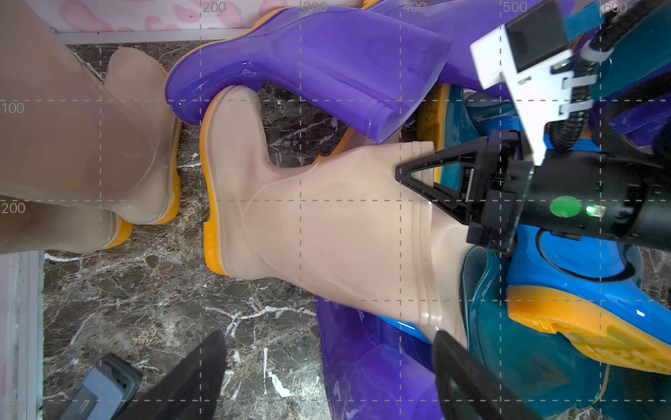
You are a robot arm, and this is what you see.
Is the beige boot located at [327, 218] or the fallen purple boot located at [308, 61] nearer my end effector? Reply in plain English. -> Looks like the beige boot.
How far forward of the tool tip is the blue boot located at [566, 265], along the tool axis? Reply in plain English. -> Something like 13.1 cm.
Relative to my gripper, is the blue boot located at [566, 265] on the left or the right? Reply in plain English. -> From what I can see, right.
